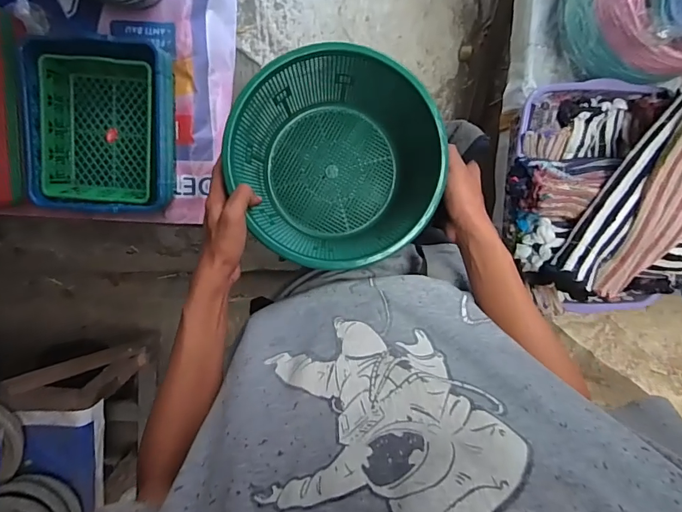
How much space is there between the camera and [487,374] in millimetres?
379

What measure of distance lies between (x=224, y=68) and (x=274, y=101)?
0.548m

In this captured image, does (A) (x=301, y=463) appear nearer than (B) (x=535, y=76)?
Yes

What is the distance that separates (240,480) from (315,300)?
0.774 ft

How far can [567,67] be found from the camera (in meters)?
0.908

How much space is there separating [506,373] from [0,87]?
963 mm

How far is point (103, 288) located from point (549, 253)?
4.437 feet

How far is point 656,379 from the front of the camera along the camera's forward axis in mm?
1428

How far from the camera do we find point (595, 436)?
31.2 centimetres

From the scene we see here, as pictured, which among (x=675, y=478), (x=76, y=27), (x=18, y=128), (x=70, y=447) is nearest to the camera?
(x=675, y=478)

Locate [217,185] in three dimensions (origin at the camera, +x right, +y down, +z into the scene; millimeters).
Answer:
(-149, -85, 512)

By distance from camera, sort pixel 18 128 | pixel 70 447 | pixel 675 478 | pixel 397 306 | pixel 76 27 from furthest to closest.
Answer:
pixel 70 447
pixel 76 27
pixel 18 128
pixel 397 306
pixel 675 478

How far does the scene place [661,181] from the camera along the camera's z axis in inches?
29.25

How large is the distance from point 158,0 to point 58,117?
0.328m

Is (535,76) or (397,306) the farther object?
(535,76)

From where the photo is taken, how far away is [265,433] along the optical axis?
13.94 inches

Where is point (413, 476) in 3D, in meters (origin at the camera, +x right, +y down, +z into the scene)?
(0.047, 0.144, 0.287)

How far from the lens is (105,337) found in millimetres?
1451

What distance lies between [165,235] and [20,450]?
0.680 meters

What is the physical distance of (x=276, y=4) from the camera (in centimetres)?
129.3

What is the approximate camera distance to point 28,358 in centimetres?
139.5

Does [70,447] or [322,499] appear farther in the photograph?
[70,447]

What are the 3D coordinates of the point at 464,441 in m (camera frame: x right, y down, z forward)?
(0.087, 0.131, 0.310)
